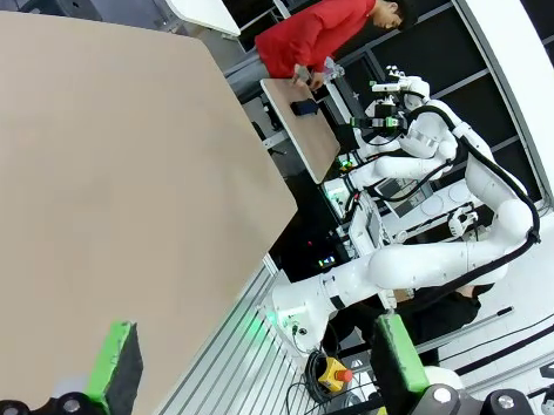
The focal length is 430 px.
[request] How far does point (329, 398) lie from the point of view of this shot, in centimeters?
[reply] 114.1 cm
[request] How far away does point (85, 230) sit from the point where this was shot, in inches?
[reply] 19.6 in
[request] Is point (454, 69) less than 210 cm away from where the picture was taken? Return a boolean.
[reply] False
